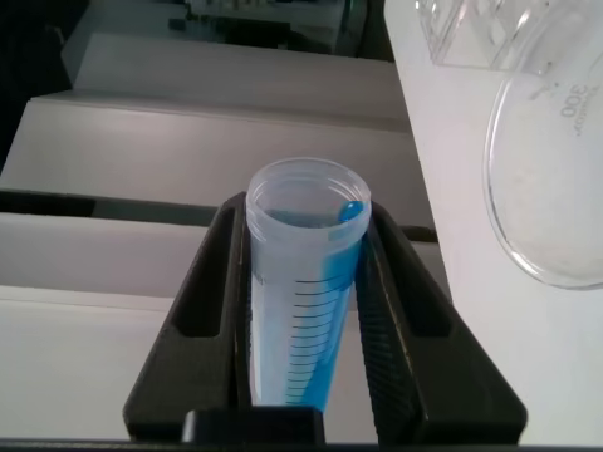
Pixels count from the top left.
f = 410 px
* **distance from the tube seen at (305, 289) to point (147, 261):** 100.6 centimeters
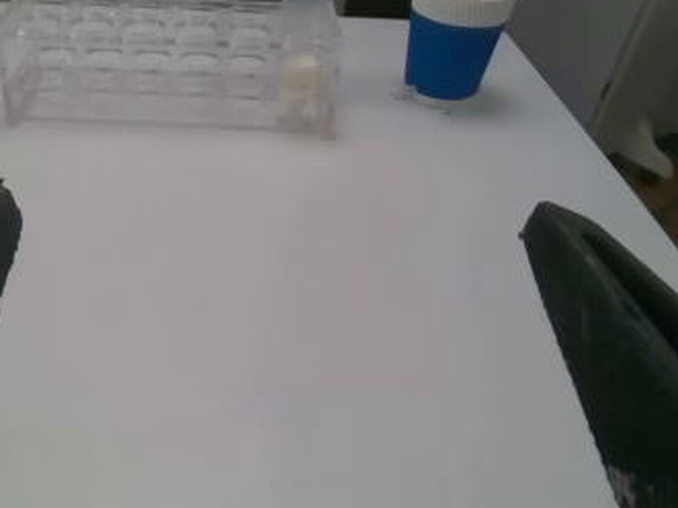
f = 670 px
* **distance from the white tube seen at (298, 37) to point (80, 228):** 19.6 centimeters
